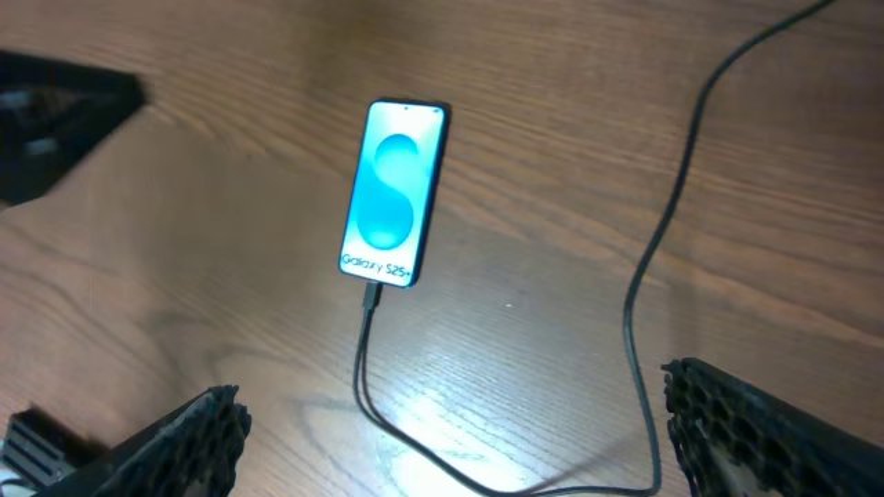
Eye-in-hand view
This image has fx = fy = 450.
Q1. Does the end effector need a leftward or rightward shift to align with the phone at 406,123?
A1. I'd say left.

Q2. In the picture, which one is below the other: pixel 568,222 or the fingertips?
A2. The fingertips appear below pixel 568,222 in the picture.

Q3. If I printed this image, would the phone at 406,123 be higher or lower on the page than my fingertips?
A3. In the image, the phone at 406,123 appears higher than the fingertips.

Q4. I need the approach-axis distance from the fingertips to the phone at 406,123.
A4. Around 0.324 m forward.

